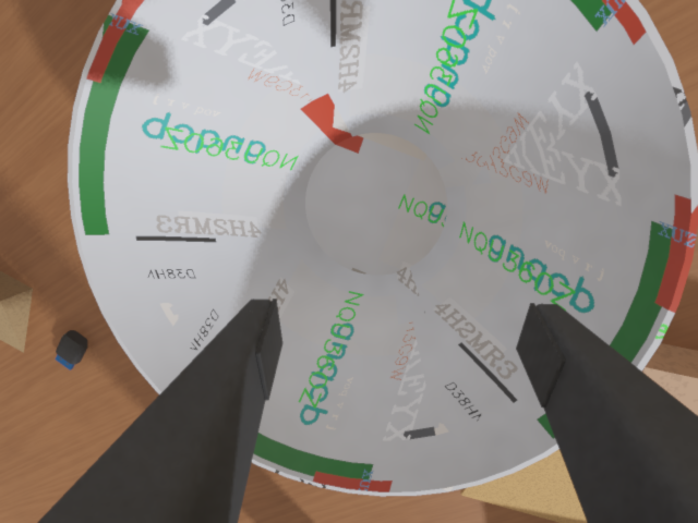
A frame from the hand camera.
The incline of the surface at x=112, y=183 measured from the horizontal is 61°.
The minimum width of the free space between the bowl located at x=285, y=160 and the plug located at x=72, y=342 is 158 mm.
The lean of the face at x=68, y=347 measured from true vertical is 87°.
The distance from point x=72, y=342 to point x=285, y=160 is 217 mm.
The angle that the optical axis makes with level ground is 68°.
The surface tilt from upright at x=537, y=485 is 67°.
